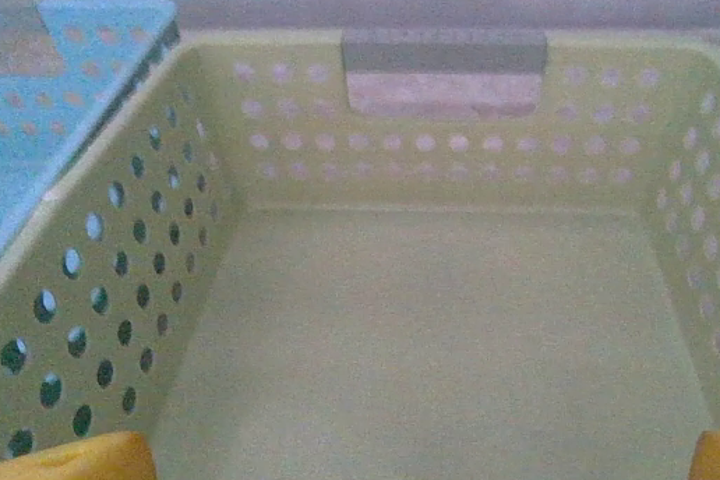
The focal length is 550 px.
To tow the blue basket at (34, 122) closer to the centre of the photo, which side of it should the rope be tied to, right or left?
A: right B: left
A
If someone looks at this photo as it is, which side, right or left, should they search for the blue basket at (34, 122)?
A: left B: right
A
